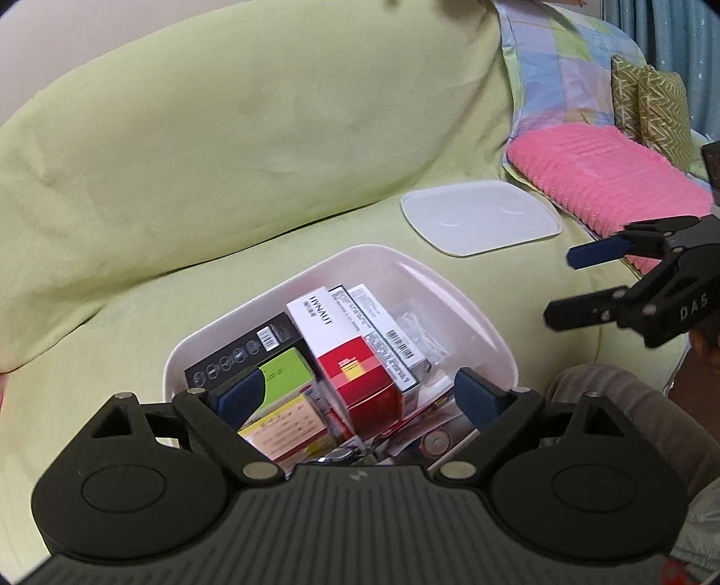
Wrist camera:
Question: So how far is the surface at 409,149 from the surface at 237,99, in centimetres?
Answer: 32.7

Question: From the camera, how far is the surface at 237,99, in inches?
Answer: 16.9

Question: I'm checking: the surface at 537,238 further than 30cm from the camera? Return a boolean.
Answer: true

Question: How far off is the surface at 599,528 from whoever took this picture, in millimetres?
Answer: 35

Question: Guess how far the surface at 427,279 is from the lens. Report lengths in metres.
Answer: 0.334

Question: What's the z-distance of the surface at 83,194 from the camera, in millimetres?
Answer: 412

